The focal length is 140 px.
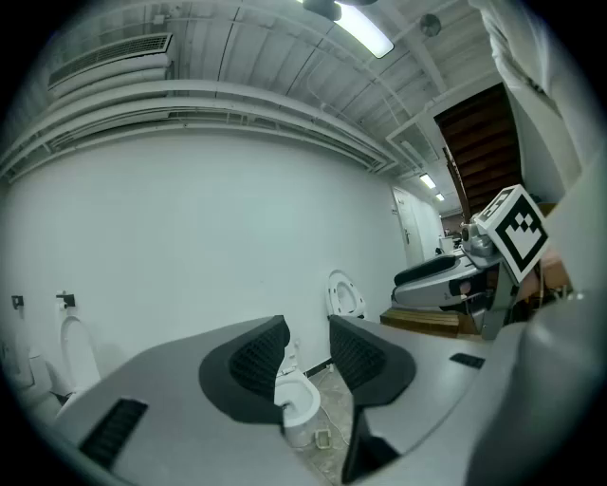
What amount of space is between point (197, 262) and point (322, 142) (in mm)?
1849

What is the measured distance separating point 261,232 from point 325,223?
72.5 cm

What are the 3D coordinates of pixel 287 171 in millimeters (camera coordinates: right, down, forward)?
(-199, -785, 1444)

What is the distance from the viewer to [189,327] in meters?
0.75

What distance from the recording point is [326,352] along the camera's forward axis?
4.136 feet

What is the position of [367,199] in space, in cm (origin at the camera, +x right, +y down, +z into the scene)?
(97.6, -70.4, 213.2)

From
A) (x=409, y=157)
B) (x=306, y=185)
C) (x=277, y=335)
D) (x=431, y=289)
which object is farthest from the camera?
(x=409, y=157)

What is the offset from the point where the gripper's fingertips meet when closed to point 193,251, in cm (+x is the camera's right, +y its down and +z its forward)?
(-81.9, -0.1, 77.1)

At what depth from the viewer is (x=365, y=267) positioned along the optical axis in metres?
1.79

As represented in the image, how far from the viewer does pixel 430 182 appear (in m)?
2.98

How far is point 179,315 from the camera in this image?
0.74 meters

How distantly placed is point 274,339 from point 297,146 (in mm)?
1980

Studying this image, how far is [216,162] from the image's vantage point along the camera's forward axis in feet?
3.50

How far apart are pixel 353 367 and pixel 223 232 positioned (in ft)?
3.84

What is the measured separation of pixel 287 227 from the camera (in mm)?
1320

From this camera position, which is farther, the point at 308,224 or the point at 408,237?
the point at 408,237

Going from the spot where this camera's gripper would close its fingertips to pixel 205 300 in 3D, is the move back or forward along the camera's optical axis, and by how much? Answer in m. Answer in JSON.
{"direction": "forward", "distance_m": 0.747}

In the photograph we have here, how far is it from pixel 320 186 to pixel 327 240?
2.181 feet

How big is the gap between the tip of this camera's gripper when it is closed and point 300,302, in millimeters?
1221

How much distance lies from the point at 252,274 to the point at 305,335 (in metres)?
0.75

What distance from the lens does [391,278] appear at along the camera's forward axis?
2.09 metres

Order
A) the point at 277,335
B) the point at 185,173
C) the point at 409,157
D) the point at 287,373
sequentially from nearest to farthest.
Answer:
the point at 277,335
the point at 287,373
the point at 185,173
the point at 409,157

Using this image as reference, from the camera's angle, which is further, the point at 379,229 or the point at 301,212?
the point at 379,229

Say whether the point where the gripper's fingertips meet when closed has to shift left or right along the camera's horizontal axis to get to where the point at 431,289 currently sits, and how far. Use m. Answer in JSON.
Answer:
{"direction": "right", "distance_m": 0.126}

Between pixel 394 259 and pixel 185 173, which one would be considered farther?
pixel 394 259

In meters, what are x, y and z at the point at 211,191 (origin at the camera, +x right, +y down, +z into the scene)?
(-0.775, -0.433, 1.016)

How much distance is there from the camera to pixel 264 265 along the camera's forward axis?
1.14 meters
